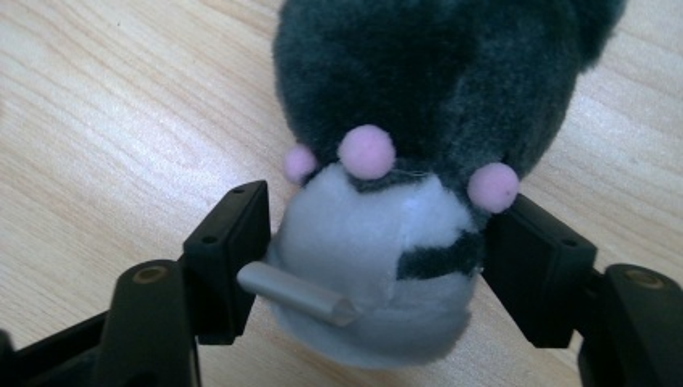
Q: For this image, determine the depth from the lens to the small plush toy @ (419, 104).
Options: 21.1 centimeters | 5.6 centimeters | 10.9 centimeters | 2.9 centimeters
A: 5.6 centimeters
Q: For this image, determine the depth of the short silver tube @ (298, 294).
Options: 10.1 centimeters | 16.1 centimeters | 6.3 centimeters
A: 6.3 centimeters
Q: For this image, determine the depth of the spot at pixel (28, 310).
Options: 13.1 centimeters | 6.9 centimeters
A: 13.1 centimeters
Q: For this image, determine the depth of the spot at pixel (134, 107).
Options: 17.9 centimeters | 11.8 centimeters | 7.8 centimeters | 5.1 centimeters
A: 11.8 centimeters
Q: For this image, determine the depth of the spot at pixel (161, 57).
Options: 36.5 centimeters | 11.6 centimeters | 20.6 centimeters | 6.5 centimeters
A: 11.6 centimeters
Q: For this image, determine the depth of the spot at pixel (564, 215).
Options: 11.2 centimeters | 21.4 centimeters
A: 11.2 centimeters
